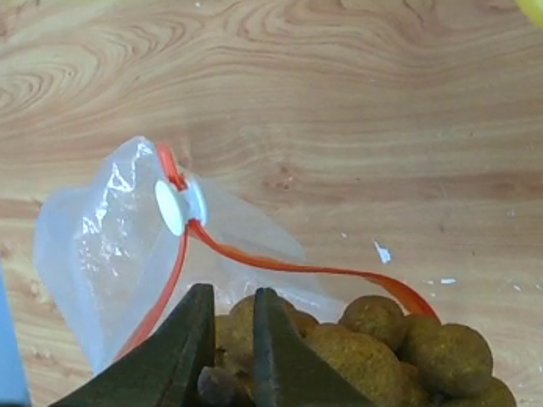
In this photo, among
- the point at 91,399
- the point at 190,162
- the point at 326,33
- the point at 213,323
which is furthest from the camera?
the point at 190,162

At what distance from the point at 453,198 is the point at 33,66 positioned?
1.309 feet

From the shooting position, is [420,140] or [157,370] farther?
[420,140]

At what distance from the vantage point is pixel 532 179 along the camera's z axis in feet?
1.01

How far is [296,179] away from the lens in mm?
397

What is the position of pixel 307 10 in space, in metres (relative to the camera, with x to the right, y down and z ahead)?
(0.021, -0.115, 0.366)

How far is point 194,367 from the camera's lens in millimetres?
99

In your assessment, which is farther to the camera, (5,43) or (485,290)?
(5,43)

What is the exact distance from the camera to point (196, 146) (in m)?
0.45

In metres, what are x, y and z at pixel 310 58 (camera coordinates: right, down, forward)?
(0.024, -0.087, 0.372)

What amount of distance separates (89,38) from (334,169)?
24.5 centimetres

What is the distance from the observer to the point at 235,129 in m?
0.42

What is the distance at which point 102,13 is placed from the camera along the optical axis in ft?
1.56

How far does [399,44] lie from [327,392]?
28.3 centimetres

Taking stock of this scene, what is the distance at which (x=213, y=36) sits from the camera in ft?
1.36

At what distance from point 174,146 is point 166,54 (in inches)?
2.65

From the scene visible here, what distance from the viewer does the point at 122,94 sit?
48.3cm
